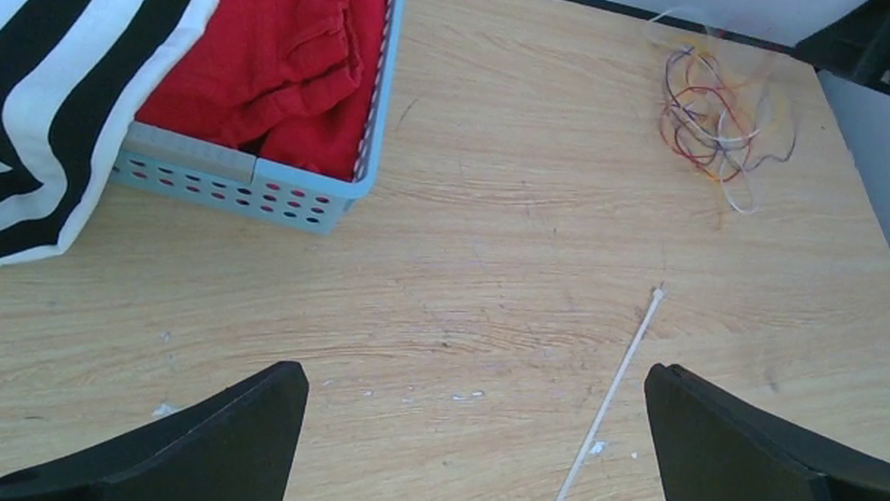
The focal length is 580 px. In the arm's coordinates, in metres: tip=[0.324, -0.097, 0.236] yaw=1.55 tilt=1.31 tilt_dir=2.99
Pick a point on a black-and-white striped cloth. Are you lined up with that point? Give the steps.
Black-and-white striped cloth: pixel (93, 27)
Going straight down, the gripper lands at: (294, 483)
Offset right in the picture ≈ -0.140 m
Offset up in the picture ≈ 0.212 m
Picture right, in the arm's axes = (cos(yaw), sin(yaw)) = (cos(1.55), sin(1.55)) = (0.021, 1.000)
Picture up, in the arm's axes = (-sin(yaw), cos(yaw)) = (-1.000, 0.021)
Move = offset right × picture right + offset up × picture up = -0.140 × (0.021, 1.000) + 0.212 × (-1.000, 0.021) = (-0.215, -0.136) m
Target = tip + move = (0.324, -0.097) + (-0.215, -0.136) = (0.109, -0.233) m
Length of the move = √((-0.215)² + (-0.136)²) = 0.254 m
Lined up (within 0.02 m)? 0.254 ≥ 0.02, so no
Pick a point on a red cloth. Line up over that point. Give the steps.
Red cloth: pixel (280, 71)
Going straight down, the gripper lands at: (294, 483)
Offset right in the picture ≈ -0.046 m
Offset up in the picture ≈ 0.246 m
Picture right, in the arm's axes = (cos(yaw), sin(yaw)) = (cos(1.55), sin(1.55)) = (0.021, 1.000)
Picture up, in the arm's axes = (-sin(yaw), cos(yaw)) = (-1.000, 0.021)
Move = offset right × picture right + offset up × picture up = -0.046 × (0.021, 1.000) + 0.246 × (-1.000, 0.021) = (-0.247, -0.041) m
Target = tip + move = (0.324, -0.097) + (-0.247, -0.041) = (0.077, -0.138) m
Length of the move = √((-0.247)² + (-0.041)²) = 0.250 m
Lined up already (within 0.02 m)? 0.250 ≥ 0.02, so no
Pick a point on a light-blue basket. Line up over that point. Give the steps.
Light-blue basket: pixel (171, 164)
Going straight down, the gripper lands at: (294, 483)
Offset right in the picture ≈ -0.094 m
Offset up in the picture ≈ 0.163 m
Picture right, in the arm's axes = (cos(yaw), sin(yaw)) = (cos(1.55), sin(1.55)) = (0.021, 1.000)
Picture up, in the arm's axes = (-sin(yaw), cos(yaw)) = (-1.000, 0.021)
Move = offset right × picture right + offset up × picture up = -0.094 × (0.021, 1.000) + 0.163 × (-1.000, 0.021) = (-0.165, -0.091) m
Target = tip + move = (0.324, -0.097) + (-0.165, -0.091) = (0.159, -0.188) m
Length of the move = √((-0.165)² + (-0.091)²) = 0.188 m
Lined up already (within 0.02 m)? 0.188 ≥ 0.02, so no
